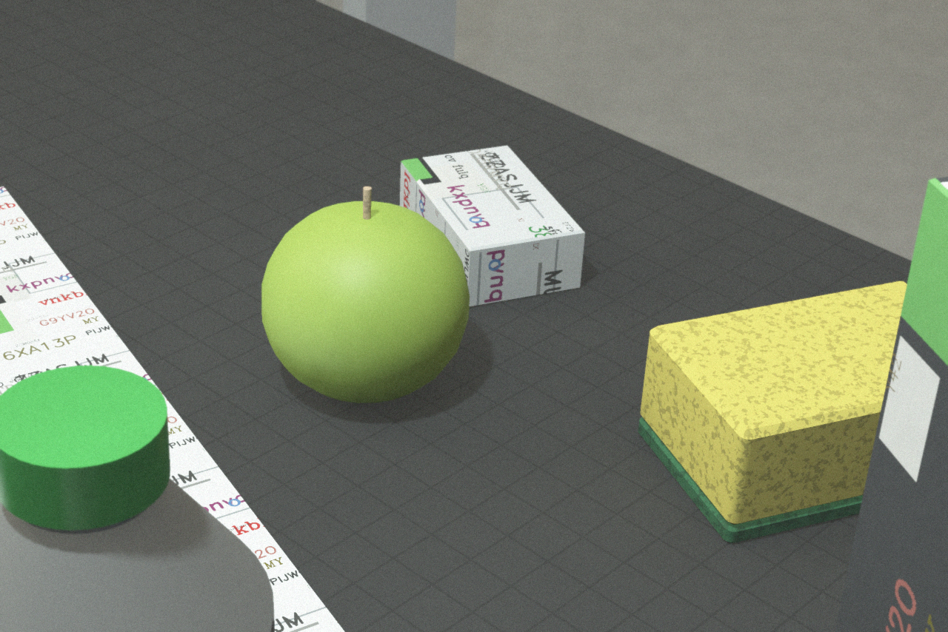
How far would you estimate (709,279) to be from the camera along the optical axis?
2.081 feet

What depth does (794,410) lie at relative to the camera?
1.631 feet

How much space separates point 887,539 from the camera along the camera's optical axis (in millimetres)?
355

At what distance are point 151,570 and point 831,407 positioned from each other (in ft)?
0.83

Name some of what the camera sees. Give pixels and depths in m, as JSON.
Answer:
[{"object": "sponge", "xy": [772, 407], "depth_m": 0.498}]

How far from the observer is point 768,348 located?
523mm

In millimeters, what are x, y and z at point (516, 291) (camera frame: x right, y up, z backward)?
(15, 9, -614)

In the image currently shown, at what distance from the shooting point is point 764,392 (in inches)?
19.84

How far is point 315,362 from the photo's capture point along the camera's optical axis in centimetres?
53.1

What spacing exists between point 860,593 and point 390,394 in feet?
0.68

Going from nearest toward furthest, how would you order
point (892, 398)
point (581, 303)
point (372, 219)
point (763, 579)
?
point (892, 398)
point (763, 579)
point (372, 219)
point (581, 303)

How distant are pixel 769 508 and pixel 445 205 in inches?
6.99

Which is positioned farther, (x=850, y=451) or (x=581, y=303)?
(x=581, y=303)

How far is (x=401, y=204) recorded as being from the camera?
0.66 m

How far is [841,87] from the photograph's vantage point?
104.33 inches

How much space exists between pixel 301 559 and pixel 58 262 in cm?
18.4

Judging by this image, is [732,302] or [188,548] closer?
[188,548]

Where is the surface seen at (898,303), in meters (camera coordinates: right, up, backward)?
(0.132, 0.004, -0.549)
